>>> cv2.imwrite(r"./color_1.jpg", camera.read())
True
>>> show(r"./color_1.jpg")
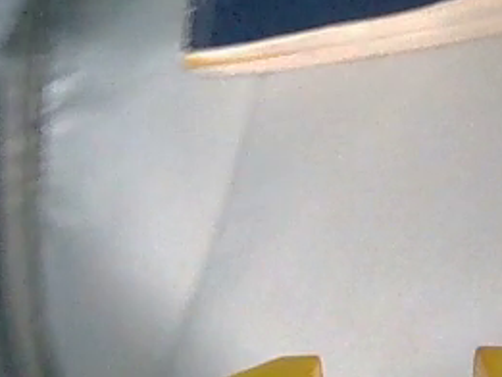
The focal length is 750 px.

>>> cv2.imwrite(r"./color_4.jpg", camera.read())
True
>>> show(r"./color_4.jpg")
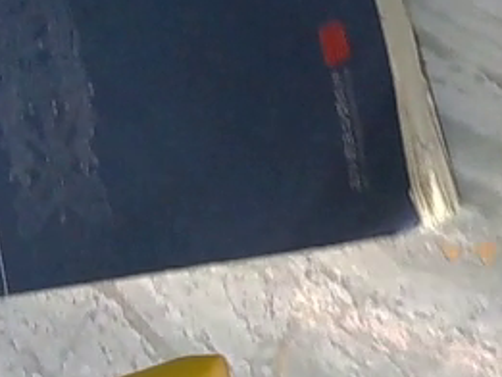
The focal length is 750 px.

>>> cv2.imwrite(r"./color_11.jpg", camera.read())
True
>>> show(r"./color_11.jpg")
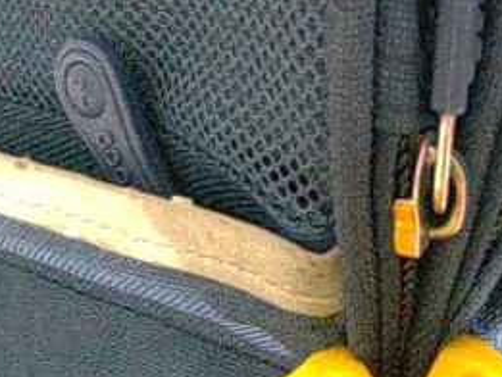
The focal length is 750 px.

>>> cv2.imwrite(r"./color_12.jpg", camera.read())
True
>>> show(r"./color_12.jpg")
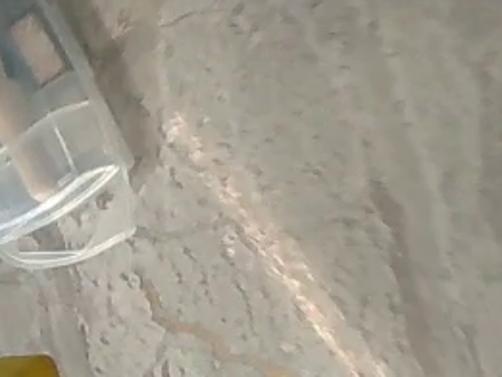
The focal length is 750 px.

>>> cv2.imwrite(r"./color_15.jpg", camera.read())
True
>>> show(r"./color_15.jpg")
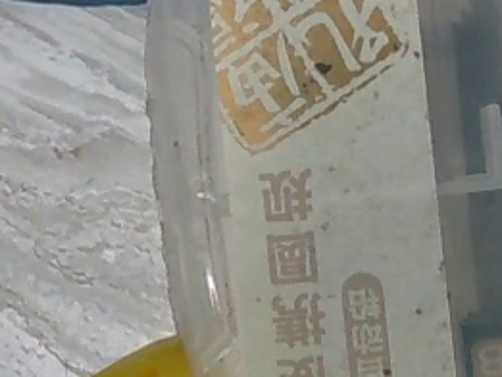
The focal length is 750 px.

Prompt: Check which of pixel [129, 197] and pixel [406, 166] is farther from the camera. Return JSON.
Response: {"estimate": "pixel [129, 197]"}

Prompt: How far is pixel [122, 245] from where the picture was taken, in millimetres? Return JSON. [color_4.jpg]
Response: {"estimate_mm": 177}

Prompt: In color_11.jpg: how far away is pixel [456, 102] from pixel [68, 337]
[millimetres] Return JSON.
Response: {"estimate_mm": 81}

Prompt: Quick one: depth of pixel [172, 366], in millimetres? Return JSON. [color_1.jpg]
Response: {"estimate_mm": 266}

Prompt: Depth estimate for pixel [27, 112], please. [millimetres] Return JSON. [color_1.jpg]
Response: {"estimate_mm": 326}

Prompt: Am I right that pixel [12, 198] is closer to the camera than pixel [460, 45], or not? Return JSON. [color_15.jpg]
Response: {"estimate": false}

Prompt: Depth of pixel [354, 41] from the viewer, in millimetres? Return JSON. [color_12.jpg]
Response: {"estimate_mm": 161}

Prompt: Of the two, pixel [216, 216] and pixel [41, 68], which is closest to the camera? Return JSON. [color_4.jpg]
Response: {"estimate": "pixel [216, 216]"}

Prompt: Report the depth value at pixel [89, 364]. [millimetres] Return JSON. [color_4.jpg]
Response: {"estimate_mm": 209}

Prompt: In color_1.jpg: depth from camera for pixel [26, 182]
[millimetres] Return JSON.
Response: {"estimate_mm": 324}

